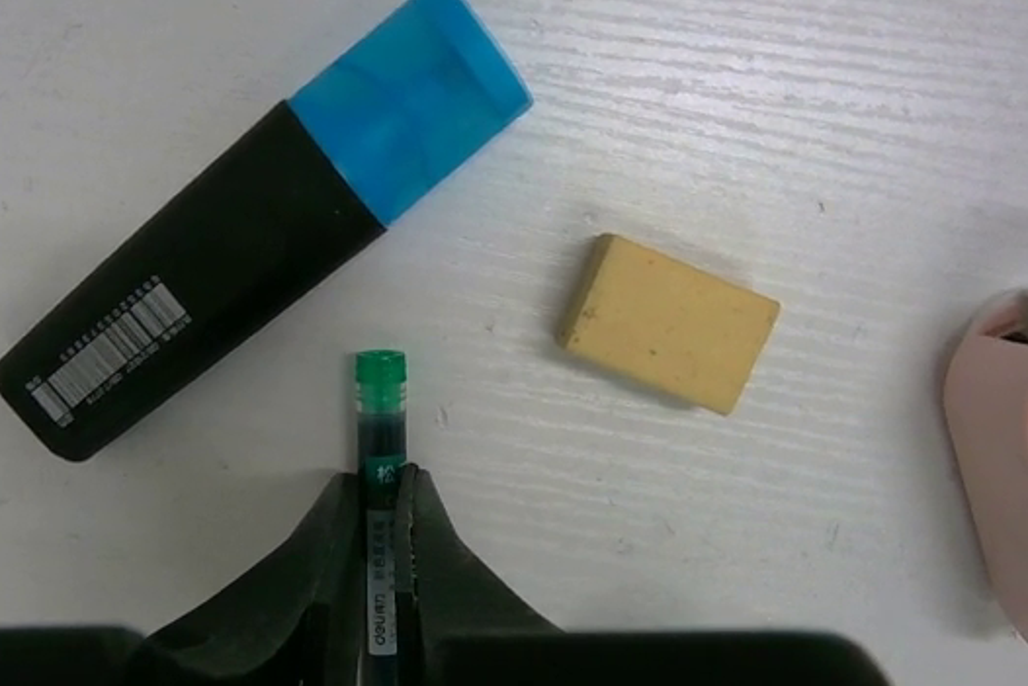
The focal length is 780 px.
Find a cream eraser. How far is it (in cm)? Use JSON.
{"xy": [653, 319], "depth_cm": 13.2}
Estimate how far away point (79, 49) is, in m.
0.14
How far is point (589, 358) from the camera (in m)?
0.14
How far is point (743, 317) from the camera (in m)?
0.13
